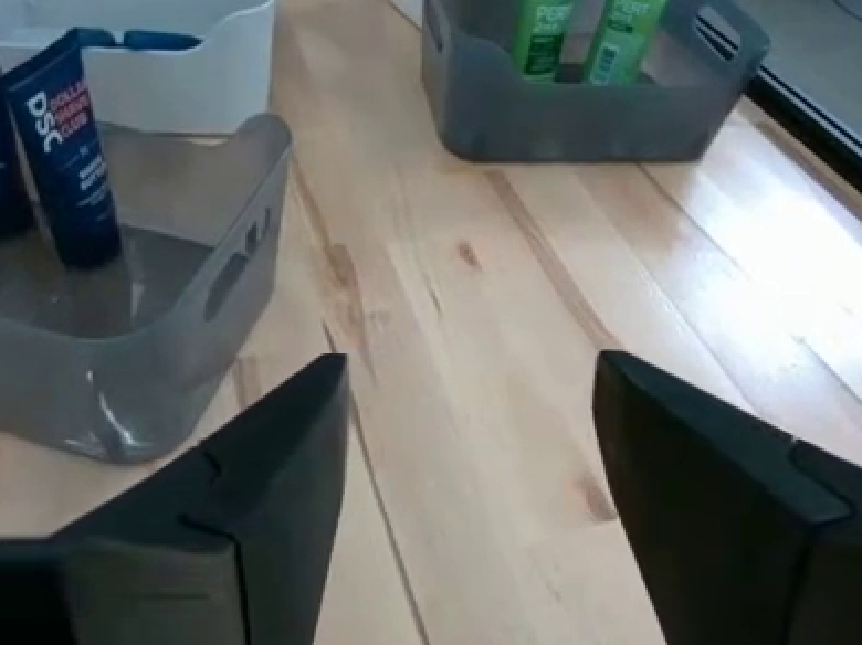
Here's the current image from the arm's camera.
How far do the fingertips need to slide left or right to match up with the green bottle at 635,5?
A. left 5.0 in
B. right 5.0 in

B

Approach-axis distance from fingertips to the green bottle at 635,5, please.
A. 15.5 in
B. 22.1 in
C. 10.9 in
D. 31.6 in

A

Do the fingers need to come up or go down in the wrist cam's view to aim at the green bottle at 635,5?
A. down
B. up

B

